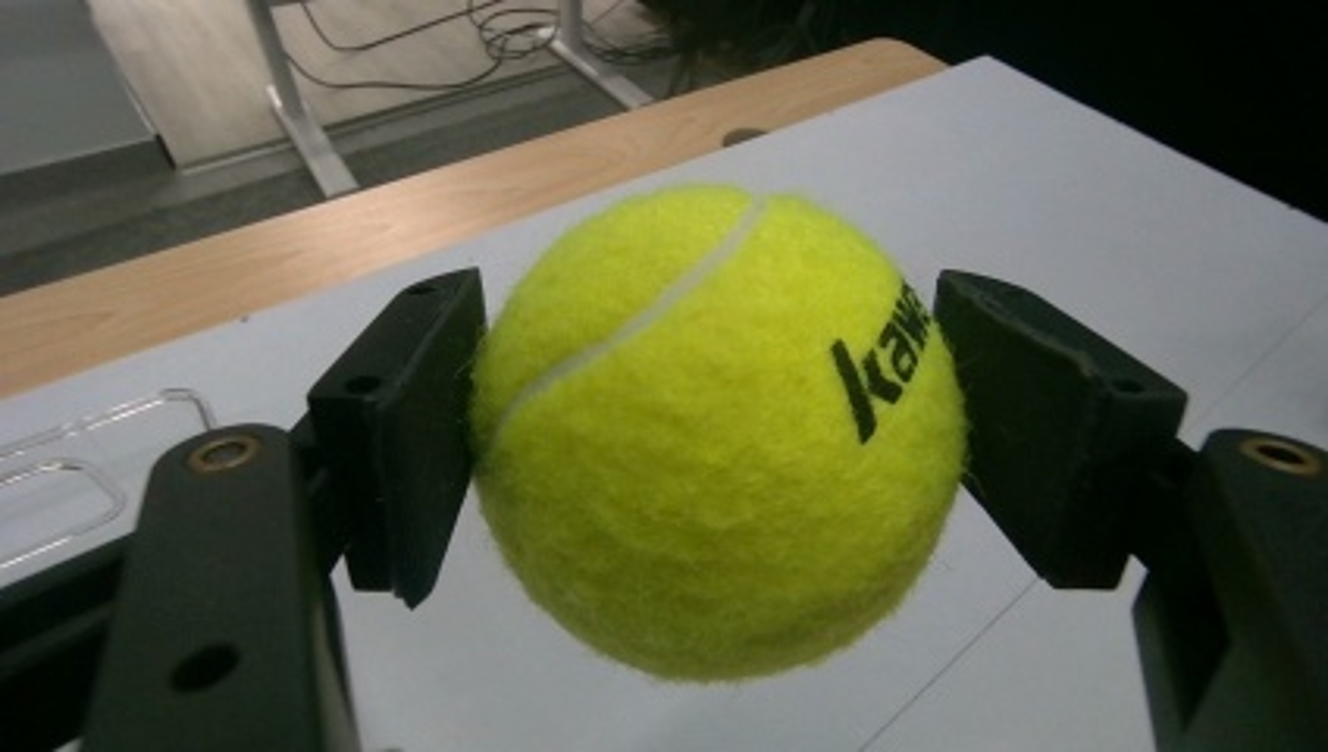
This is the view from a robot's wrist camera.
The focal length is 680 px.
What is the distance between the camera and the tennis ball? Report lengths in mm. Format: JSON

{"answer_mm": 77}

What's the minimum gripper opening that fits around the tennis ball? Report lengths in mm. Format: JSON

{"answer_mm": 66}

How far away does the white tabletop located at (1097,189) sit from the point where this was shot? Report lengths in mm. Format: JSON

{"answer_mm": 460}

